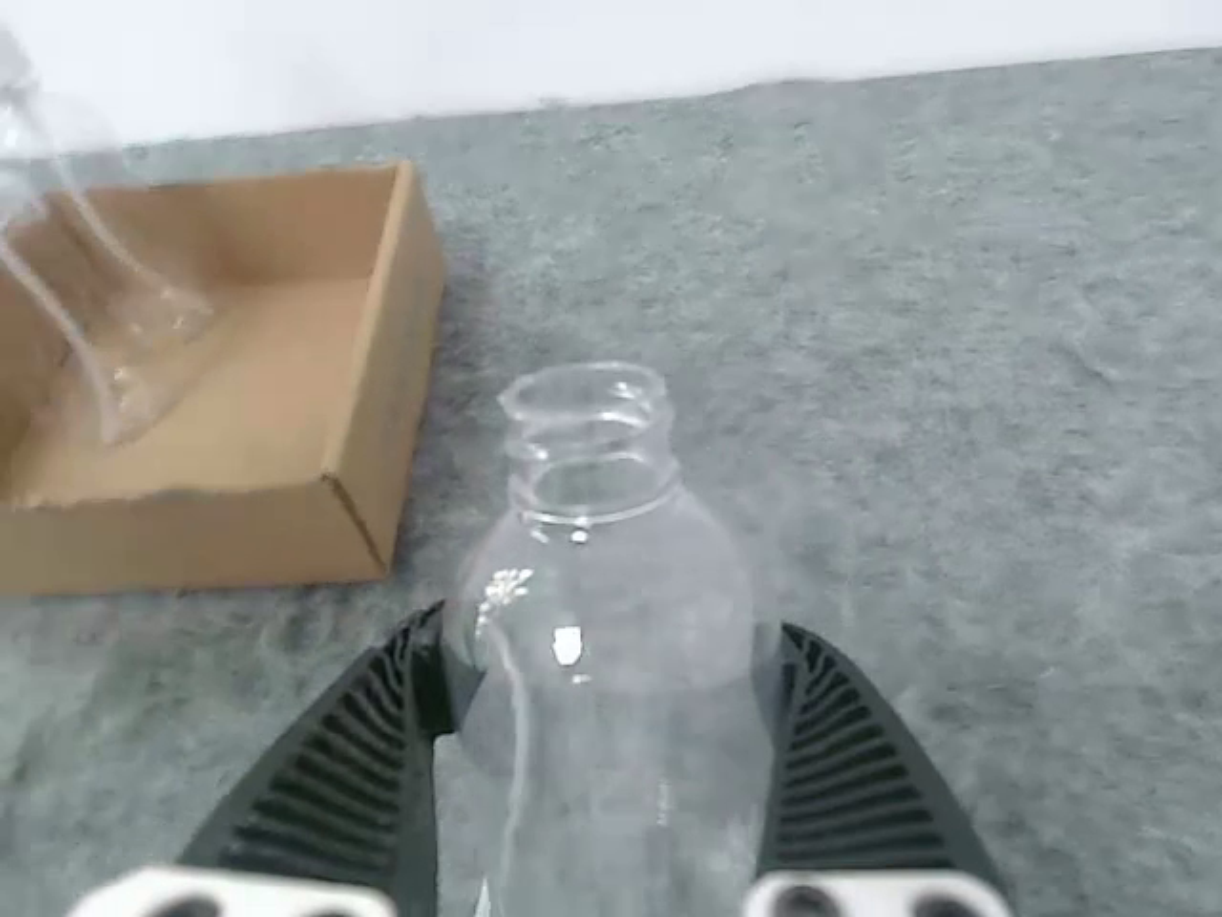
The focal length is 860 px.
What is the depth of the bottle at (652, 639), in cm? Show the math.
Actual span ≈ 4.5 cm
Edges: (443, 639), (778, 639)
Span in pixels = 778 - 443 = 335 px
Distance = focal length × actual span / span in pixels = 860 × 4.5 / 335 = 11.6 cm
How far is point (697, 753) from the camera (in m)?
0.113
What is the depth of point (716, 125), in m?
0.445
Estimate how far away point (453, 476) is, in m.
0.300
